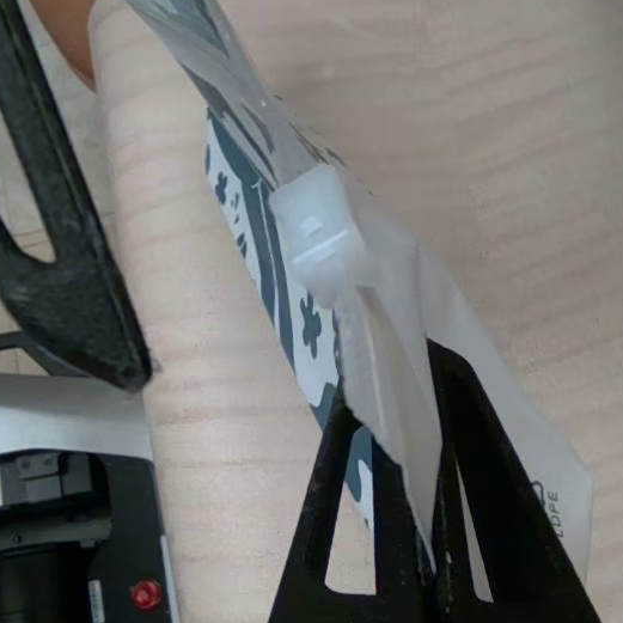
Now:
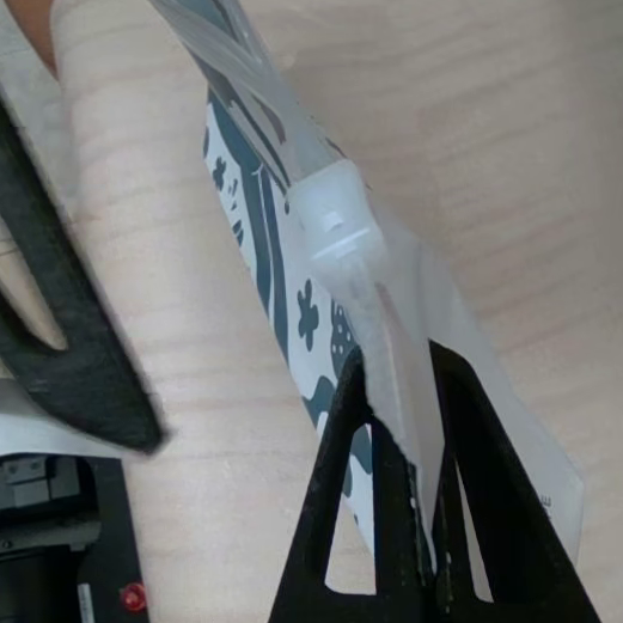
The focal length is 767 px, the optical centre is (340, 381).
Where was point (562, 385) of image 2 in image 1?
[596, 400]
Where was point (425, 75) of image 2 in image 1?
[463, 89]
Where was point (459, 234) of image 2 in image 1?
[495, 248]
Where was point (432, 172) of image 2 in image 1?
[469, 185]
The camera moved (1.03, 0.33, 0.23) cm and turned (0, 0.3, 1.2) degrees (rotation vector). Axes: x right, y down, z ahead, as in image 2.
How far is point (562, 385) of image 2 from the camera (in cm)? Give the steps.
Match in image 1: (596, 400)
Lens distortion: small
With the camera's turn undone = (596, 400) rotated by (0, -0.3, -1.2) degrees = (592, 395)
Shift in x = 592 − 562 = 30 px
Pixels from centre = 592 − 340 = 252 px
Depth = (focal length × move right − pixels from centre × move ahead) / shift = (767 × 1.03 − 252 × 0.23) / 30 = (790.01 − 57.96) / 30 = 732.05 / 30 = 24.4 cm
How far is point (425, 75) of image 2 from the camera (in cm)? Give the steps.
Match in image 1: (463, 89)
Lens distortion: small
With the camera's turn undone = (463, 89) rotated by (0, -0.3, -1.2) degrees = (453, 87)
Shift in x = 453 − 425 = 28 px
Pixels from centre = 453 − 340 = 113 px
Depth = (focal length × move right − pixels from centre × move ahead) / shift = (767 × 1.03 − 113 × 0.23) / 28 = (790.01 − 25.99) / 28 = 764.02 / 28 = 27.3 cm
